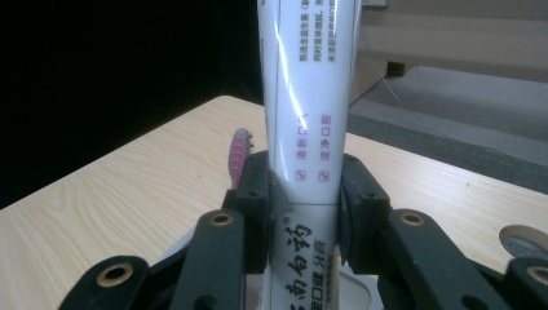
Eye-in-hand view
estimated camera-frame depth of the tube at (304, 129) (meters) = 0.07
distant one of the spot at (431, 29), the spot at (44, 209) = spot at (431, 29)
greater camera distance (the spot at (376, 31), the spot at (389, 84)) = spot at (389, 84)
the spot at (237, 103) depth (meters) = 0.57
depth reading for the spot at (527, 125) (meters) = 1.41
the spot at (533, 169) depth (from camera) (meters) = 1.18
